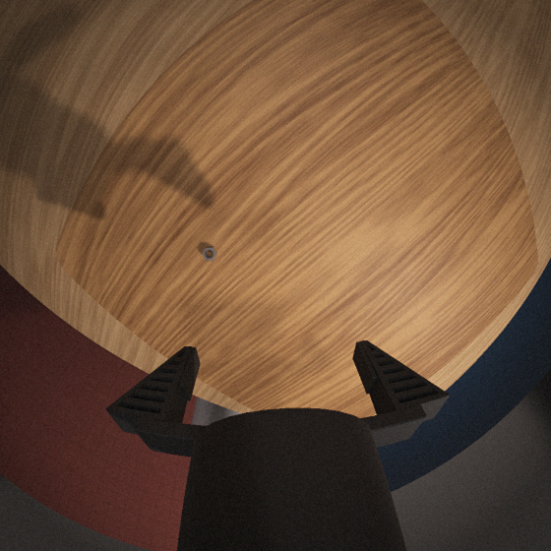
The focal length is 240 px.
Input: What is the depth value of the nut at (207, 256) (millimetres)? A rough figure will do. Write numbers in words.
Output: One hundred seventy-eight millimetres.
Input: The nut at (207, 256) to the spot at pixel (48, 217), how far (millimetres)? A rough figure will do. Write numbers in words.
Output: One hundred seventy-two millimetres.
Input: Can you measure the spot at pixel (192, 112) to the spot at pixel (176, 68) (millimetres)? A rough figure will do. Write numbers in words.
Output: Forty-one millimetres.
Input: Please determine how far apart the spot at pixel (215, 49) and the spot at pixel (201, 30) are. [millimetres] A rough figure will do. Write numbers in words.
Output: Twenty-four millimetres.
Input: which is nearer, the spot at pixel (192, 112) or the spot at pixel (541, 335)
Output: The spot at pixel (192, 112).
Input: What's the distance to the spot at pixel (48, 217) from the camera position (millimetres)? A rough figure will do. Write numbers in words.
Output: One hundred fifty-six millimetres.
